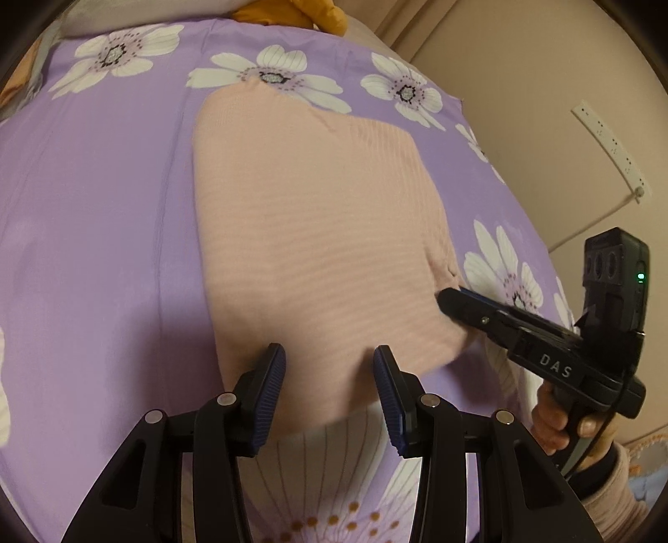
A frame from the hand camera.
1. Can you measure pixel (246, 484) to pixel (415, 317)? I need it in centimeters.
approx 13 centimeters
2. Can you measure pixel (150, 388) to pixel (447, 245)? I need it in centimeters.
approx 22 centimeters
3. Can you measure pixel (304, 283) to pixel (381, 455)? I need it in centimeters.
approx 11 centimeters
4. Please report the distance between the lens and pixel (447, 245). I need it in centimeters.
It's roughly 19 centimeters from the lens.
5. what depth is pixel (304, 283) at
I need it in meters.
Roughly 0.13 meters.
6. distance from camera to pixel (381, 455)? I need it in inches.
About 5 inches.
